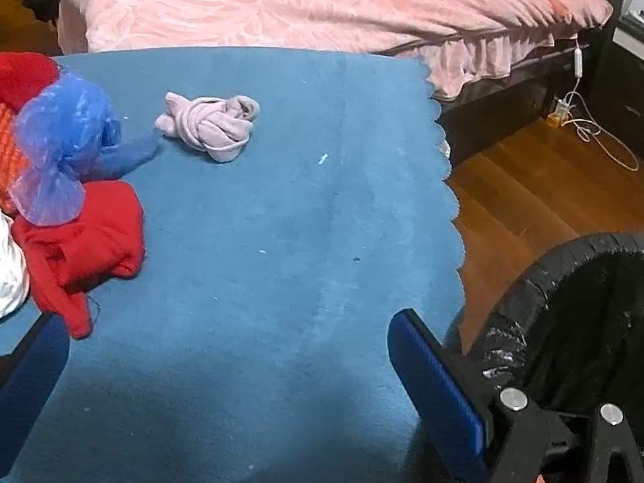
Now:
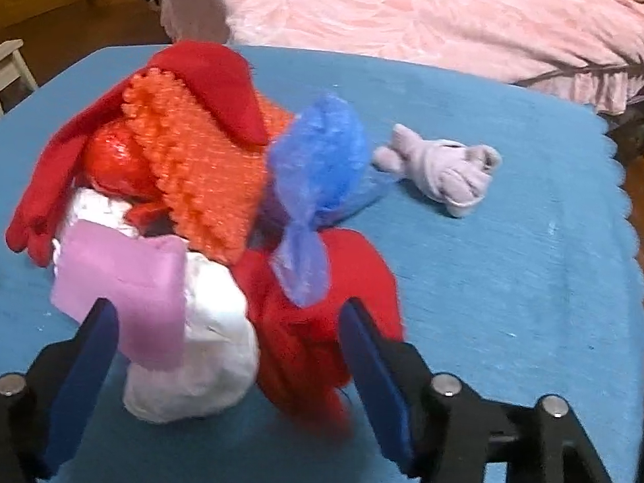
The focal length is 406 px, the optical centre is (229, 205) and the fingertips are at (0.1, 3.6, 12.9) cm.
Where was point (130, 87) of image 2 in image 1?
out of view
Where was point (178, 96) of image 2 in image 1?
out of view
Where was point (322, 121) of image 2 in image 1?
[48, 91]
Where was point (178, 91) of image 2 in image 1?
out of view
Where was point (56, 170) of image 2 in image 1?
out of view
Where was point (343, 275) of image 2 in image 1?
[90, 209]
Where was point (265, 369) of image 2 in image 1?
[31, 283]
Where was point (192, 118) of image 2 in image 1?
out of view
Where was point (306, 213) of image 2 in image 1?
[42, 158]
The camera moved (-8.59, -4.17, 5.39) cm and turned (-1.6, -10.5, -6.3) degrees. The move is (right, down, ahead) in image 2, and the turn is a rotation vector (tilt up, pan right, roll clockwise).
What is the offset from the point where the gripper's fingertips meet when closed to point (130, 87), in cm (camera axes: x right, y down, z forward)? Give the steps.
Same point in image 1: out of view, so can't triangulate
Depth by eye ≈ 16.2 cm
Right of the camera ≈ -4.1 cm
Down from the camera ≈ -5.0 cm
From the fingertips = (right, down, depth) - fingertips = (-4.1, -5.0, 16.2) - (0.1, 3.6, 12.9) = (-4.2, -8.6, 3.3) cm
Between the fingers? no
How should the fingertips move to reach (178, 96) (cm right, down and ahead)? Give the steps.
Same point in image 1: out of view, so can't triangulate
Depth by eye ≈ 16.9 cm
Right of the camera ≈ -2.2 cm
Down from the camera ≈ -4.7 cm
From the fingertips = (right, down, depth) - fingertips = (-2.2, -4.7, 16.9) - (0.1, 3.6, 12.9) = (-2.3, -8.3, 4.0) cm
Between the fingers? no
